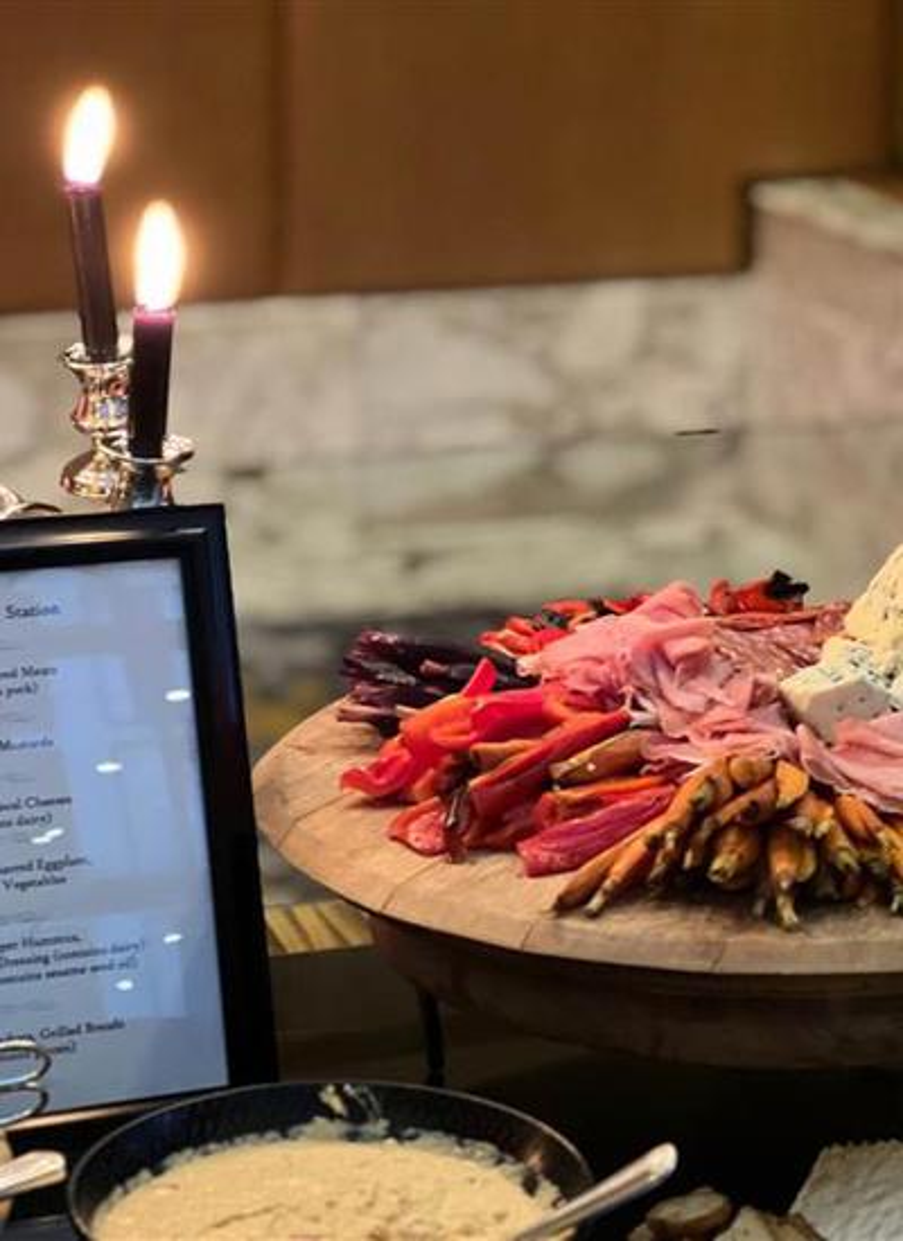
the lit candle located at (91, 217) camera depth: 1.9 m
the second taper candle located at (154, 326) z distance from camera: 1.8 m
